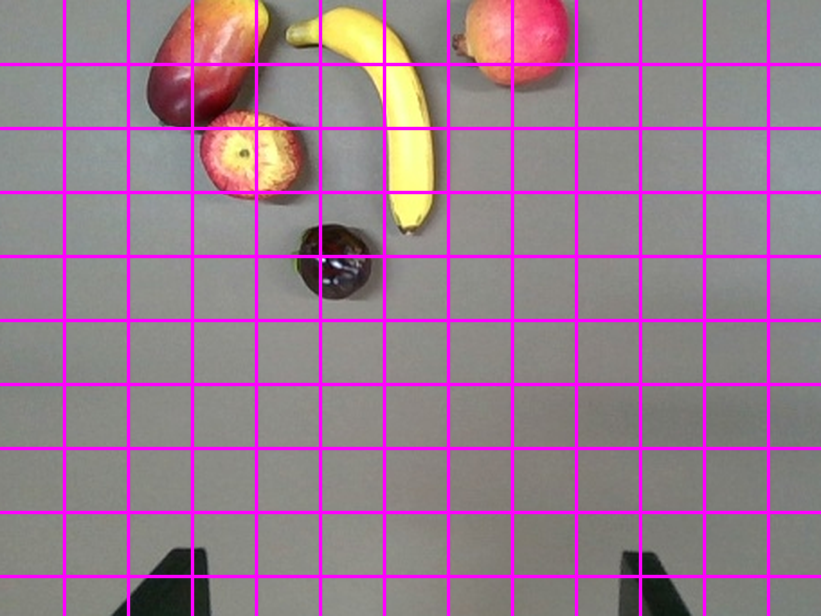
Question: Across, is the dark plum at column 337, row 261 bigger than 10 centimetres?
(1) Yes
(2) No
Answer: 2

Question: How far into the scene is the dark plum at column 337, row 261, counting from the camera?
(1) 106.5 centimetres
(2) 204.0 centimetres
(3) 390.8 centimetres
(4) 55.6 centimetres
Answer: 4

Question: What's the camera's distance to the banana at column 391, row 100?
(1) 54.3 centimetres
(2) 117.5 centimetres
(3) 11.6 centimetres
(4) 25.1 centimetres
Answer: 1

